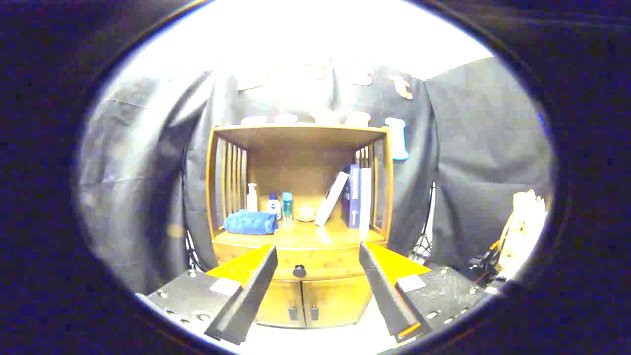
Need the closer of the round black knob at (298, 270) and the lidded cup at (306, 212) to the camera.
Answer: The round black knob
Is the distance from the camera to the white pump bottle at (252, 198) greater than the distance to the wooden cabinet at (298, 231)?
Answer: Yes
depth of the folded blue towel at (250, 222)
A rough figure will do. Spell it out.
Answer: Forty-seven centimetres
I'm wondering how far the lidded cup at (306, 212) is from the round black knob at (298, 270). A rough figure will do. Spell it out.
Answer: Thirty-three centimetres
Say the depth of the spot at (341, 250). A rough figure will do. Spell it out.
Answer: Forty-two centimetres
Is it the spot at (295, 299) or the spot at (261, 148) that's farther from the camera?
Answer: The spot at (261, 148)
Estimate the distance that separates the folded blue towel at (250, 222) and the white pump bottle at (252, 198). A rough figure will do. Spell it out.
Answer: Twenty-one centimetres
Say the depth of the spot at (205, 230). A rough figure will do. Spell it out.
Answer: Sixty-eight centimetres
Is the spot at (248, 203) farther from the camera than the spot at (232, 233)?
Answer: Yes
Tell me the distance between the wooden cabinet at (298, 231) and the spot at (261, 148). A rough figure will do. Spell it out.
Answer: Forty-five centimetres
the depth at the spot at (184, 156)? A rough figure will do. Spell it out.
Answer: Sixty-four centimetres
